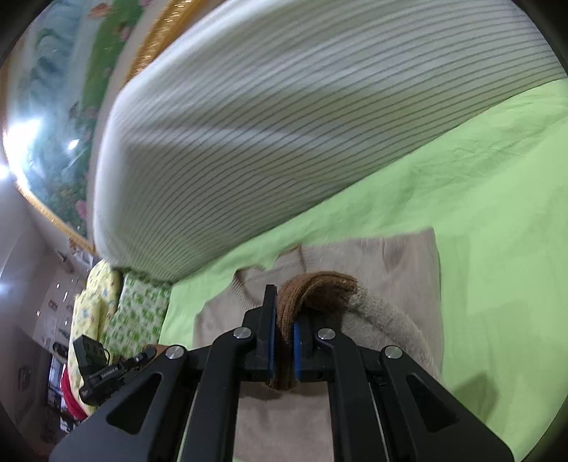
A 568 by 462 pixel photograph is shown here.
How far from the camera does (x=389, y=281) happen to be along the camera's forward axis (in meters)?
0.200

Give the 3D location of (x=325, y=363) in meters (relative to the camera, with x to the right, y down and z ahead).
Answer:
(0.015, 0.045, 0.066)

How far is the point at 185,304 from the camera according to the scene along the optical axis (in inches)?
19.05

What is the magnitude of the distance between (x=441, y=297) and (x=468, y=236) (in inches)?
2.51

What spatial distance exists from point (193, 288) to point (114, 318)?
0.370 meters

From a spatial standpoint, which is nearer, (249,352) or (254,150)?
(249,352)

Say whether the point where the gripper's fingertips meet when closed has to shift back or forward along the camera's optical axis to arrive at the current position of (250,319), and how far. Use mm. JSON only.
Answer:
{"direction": "back", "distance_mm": 38}

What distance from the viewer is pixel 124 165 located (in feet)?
0.832

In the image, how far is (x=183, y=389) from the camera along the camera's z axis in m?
0.053

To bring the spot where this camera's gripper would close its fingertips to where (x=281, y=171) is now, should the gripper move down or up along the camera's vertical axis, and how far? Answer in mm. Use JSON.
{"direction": "up", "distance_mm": 113}

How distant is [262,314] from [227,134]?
0.658ft

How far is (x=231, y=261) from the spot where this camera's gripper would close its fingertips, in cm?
27.0

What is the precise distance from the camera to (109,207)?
1.063ft

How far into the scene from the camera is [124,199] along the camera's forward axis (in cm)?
30.5

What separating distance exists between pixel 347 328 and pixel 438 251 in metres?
0.136

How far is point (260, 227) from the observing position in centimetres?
33.6

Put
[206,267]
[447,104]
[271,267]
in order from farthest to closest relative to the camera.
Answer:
[206,267] > [271,267] > [447,104]

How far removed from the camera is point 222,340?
0.237ft

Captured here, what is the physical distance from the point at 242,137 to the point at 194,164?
0.074 meters

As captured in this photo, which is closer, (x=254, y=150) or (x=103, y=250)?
(x=254, y=150)

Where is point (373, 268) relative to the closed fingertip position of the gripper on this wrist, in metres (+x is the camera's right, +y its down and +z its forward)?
(0.099, -0.001, 0.092)

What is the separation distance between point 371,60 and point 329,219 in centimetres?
19.9

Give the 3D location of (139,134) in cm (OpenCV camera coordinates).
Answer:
(-18.8, -13.3, 22.2)

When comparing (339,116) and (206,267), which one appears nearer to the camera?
(339,116)

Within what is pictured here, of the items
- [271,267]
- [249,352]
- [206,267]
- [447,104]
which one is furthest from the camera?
[206,267]

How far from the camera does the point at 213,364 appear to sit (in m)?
0.059

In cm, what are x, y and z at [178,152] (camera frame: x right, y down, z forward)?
(-12.8, -10.2, 23.7)
